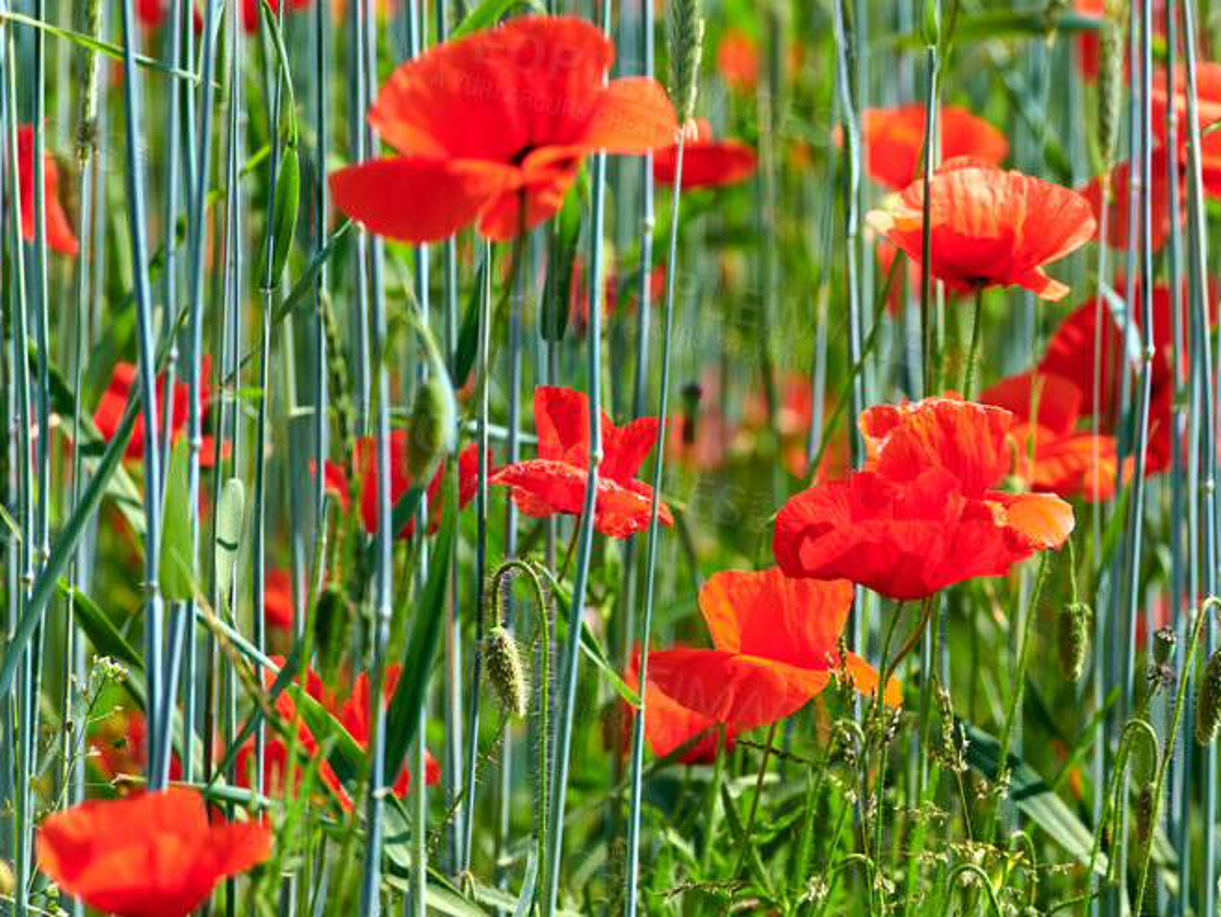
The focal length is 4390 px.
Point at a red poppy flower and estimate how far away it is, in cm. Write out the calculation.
Location: (496, 130)
Opposite edges: (334, 201), (646, 77)
Apparent size = sqrt((646 - 334)^2 + (201 - 77)^2) = 336 px
Physical size ≈ 7.6 cm
Distance from the camera = focal length * physical size / apparent size = 4390 * 7.6 / 336 = 99.3 cm
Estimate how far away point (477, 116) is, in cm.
98.5
